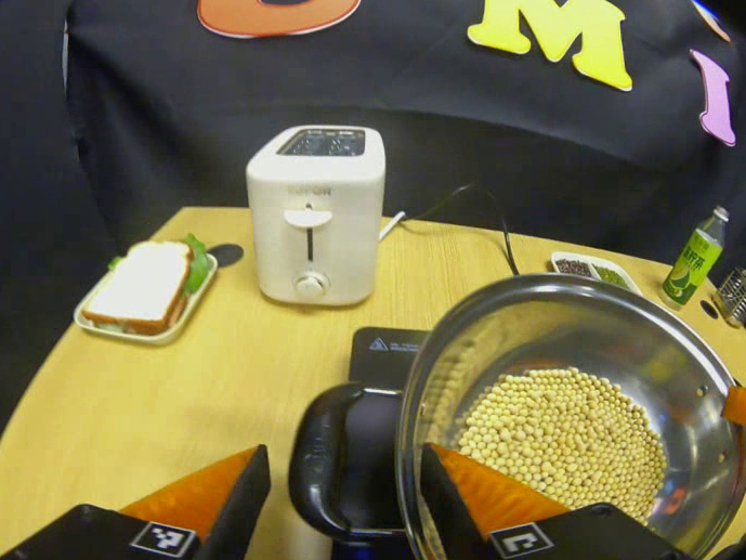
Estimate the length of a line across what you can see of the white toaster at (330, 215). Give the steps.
True size ≈ 10.7 cm
Opposite edges: (251, 215), (380, 215)
Size in pixels = 380 − 251 = 129 px
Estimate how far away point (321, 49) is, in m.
0.364
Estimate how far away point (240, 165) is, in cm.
50.0
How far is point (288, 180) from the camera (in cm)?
24.4
